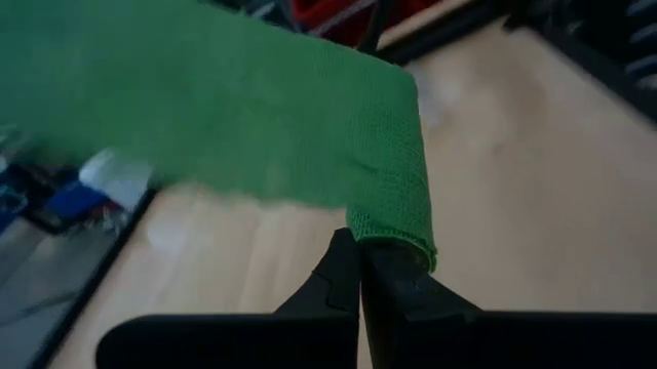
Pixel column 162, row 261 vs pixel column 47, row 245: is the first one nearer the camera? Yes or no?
yes
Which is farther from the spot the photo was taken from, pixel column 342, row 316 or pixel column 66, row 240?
pixel column 66, row 240
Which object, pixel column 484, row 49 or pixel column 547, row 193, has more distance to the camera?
pixel column 484, row 49
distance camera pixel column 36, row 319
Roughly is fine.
approximately 255 cm
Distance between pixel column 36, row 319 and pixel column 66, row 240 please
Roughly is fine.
approximately 122 cm
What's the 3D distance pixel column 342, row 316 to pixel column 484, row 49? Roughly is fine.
approximately 48 cm
